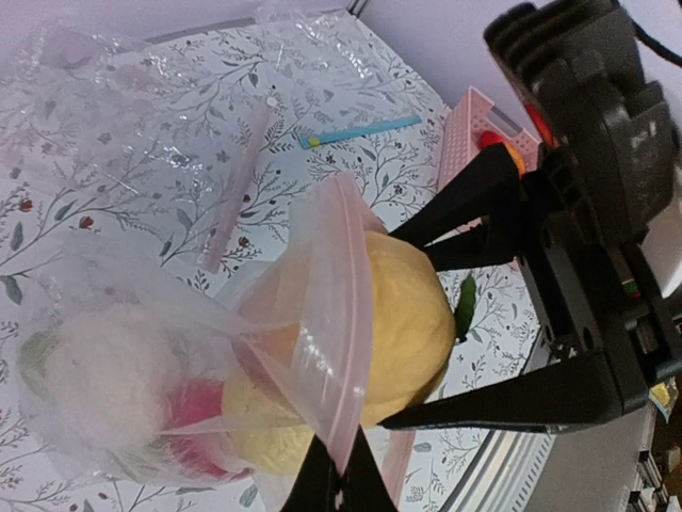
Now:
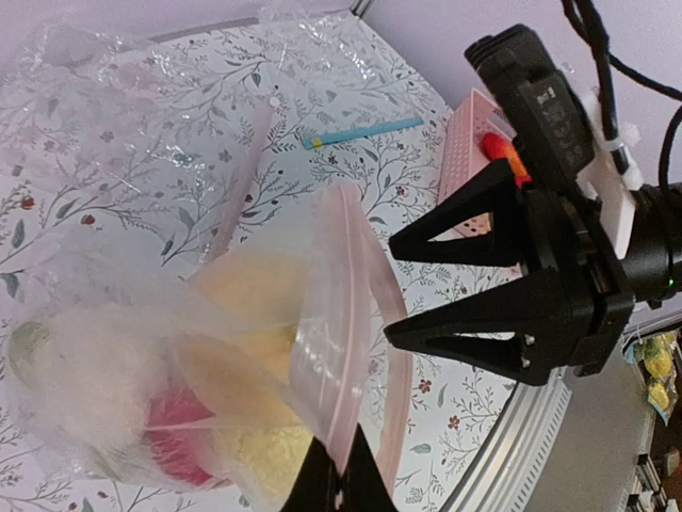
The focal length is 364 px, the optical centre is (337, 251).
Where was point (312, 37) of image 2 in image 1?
[309, 37]
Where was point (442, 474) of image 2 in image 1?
[443, 472]
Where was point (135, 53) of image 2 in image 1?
[132, 55]
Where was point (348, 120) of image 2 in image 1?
[346, 119]
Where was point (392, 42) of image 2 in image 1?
[389, 41]
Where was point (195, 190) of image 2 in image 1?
[193, 191]
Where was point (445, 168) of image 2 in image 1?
[444, 166]
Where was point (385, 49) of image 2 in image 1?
[382, 48]
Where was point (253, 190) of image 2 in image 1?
[251, 190]
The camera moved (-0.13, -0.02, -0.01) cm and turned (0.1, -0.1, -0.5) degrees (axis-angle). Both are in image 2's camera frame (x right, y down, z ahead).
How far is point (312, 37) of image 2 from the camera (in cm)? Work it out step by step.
Match in image 1: (309, 37)
Lens distortion: too large to triangulate
Estimated depth ≈ 57.9 cm
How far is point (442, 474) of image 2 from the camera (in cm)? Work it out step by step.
Match in image 1: (443, 472)
Lens distortion: too large to triangulate
Estimated depth ≈ 35.1 cm
